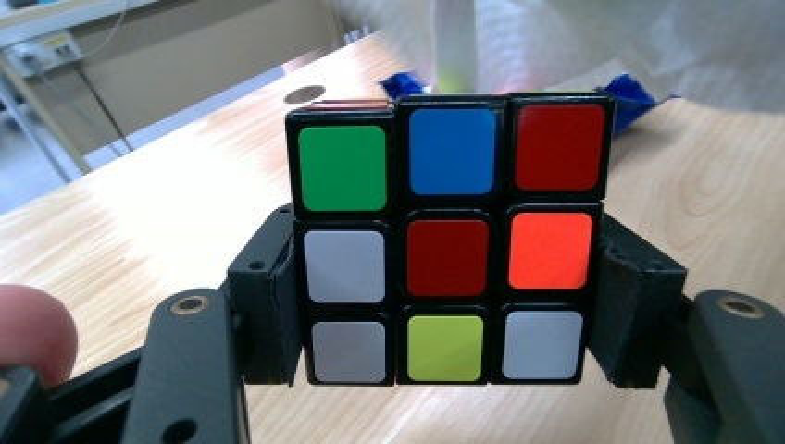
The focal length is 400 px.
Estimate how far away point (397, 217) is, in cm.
8.2
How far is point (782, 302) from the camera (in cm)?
17.1
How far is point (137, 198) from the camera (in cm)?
34.4
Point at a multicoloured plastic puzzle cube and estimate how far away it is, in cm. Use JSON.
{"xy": [448, 184], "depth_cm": 8.0}
